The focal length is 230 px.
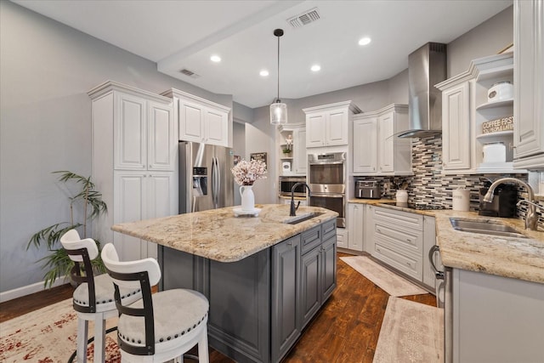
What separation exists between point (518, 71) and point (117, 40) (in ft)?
13.6

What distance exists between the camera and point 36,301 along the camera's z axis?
95.0 inches

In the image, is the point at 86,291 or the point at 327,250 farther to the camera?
the point at 327,250

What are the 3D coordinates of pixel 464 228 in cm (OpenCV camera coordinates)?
(172, 42, 204)

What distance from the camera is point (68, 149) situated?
9.22 feet

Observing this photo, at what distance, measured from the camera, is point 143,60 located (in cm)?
353

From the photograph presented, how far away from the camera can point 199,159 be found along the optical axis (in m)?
3.54

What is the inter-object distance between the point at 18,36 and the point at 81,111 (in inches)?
34.4

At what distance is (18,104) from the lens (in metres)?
2.48

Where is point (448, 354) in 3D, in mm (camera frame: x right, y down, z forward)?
(862, 843, 1118)

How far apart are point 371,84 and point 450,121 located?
2109 millimetres

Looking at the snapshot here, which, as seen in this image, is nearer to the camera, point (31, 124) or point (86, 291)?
point (86, 291)

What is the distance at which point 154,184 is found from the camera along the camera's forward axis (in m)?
3.15

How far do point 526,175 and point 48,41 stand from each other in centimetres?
527

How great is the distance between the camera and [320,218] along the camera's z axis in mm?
2086

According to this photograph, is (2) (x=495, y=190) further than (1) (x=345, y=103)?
No

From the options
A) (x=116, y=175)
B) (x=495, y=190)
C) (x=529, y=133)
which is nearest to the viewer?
(x=529, y=133)

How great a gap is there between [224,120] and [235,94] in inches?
39.8

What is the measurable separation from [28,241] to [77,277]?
2053 mm

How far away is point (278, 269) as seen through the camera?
1479 millimetres

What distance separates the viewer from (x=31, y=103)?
8.41 ft

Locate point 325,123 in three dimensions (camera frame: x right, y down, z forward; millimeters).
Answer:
(959, -1043, 4129)

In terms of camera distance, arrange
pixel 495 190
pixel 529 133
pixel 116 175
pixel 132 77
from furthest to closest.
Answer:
pixel 132 77
pixel 116 175
pixel 495 190
pixel 529 133
